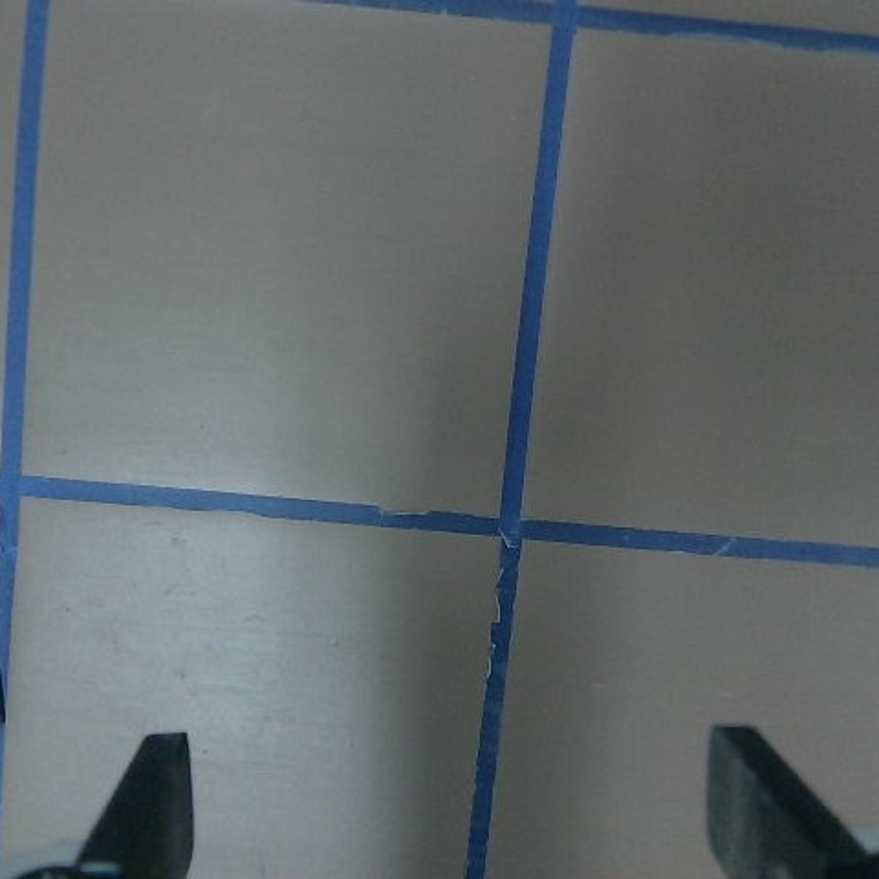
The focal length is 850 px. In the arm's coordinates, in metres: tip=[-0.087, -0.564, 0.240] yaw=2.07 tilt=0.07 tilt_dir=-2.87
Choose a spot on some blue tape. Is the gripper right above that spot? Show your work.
Blue tape: at (13, 310)
Spot straight below the gripper: (401, 538)
Gap right in the image ≈ -0.180 m
Gap up in the image ≈ 0.112 m
Image right, in the arm's axes = (cos(yaw), sin(yaw)) = (cos(2.07), sin(2.07)) = (-0.479, 0.878)
Image up, in the arm's axes = (-sin(yaw), cos(yaw)) = (-0.878, -0.479)
Move = gap right × image right + gap up × image up = -0.180 × (-0.479, 0.878) + 0.112 × (-0.878, -0.479) = (-0.012, -0.212) m
New position = tip + move = (-0.087, -0.564) + (-0.012, -0.212) = (-0.099, -0.776) m
Distance to move = √((-0.012)² + (-0.212)²) = 0.212 m
Lined up (within 0.02 m)? 0.212 ≥ 0.02, so no
